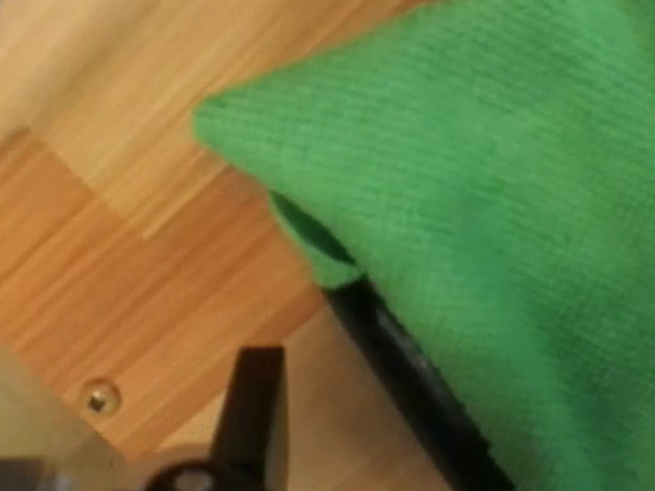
Between the point at (x=410, y=214) and the point at (x=337, y=488), the one that comes first in depth is the point at (x=410, y=214).
The real-world distance between the point at (x=337, y=488) and the point at (x=608, y=470) is approximately 56 millimeters.
The point at (x=344, y=479) appears at a camera distance of 204 millimeters.
The camera's distance to the point at (x=608, y=470) comes out to 180 millimeters.
The depth of the point at (x=219, y=15) is 181 millimeters.
From the lens, the point at (x=205, y=371) is about 202 millimeters away.
